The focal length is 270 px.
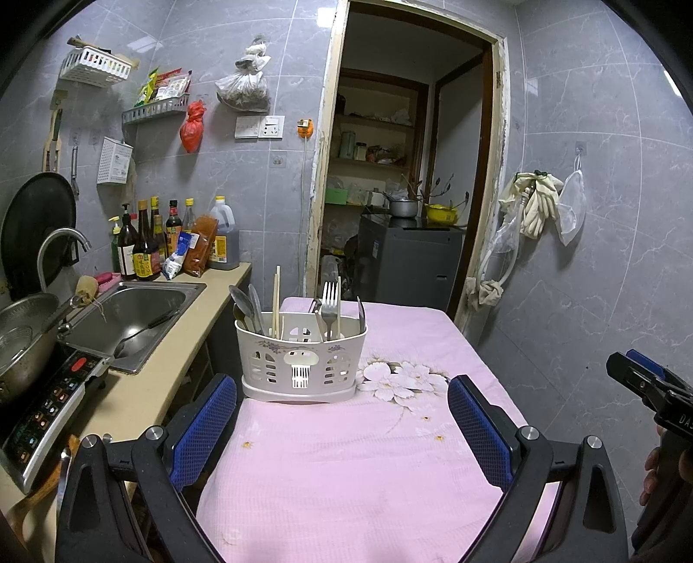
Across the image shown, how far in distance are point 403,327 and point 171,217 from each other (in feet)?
2.843

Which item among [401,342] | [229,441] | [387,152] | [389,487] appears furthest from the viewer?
[387,152]

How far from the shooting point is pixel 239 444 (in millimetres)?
305

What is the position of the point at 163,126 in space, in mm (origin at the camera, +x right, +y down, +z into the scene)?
(-676, -664, 675)

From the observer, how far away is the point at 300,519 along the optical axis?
220 mm

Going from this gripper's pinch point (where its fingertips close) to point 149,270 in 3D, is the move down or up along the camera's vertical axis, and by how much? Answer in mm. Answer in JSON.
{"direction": "up", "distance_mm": 135}

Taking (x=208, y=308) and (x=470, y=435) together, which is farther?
(x=208, y=308)

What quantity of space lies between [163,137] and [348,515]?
1.195m

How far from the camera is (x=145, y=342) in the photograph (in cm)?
51.0

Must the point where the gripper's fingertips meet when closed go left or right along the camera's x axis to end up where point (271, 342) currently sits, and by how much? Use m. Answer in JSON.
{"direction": "left", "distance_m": 0.093}

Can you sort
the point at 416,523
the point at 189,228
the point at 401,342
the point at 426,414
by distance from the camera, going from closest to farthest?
1. the point at 416,523
2. the point at 426,414
3. the point at 401,342
4. the point at 189,228

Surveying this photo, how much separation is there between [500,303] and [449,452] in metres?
0.948

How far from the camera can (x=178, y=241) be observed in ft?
2.651

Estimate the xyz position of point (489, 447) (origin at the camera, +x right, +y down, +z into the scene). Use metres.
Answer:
(0.048, 0.048, 0.068)

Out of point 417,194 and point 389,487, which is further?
point 417,194

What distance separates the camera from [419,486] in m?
0.269

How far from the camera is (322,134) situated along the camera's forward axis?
795 millimetres

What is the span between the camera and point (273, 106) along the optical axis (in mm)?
718

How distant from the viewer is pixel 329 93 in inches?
28.66

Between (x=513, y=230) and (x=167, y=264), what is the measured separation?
4.088 ft

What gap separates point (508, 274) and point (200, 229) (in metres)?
1.189

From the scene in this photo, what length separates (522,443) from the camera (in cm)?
6.0

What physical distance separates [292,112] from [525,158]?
95.9 centimetres

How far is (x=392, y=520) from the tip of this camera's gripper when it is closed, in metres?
0.241

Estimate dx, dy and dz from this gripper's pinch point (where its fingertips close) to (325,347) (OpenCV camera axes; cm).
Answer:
(-2.3, 2.7, 22.2)

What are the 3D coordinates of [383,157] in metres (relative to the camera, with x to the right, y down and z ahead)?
(0.351, -1.213, 2.002)
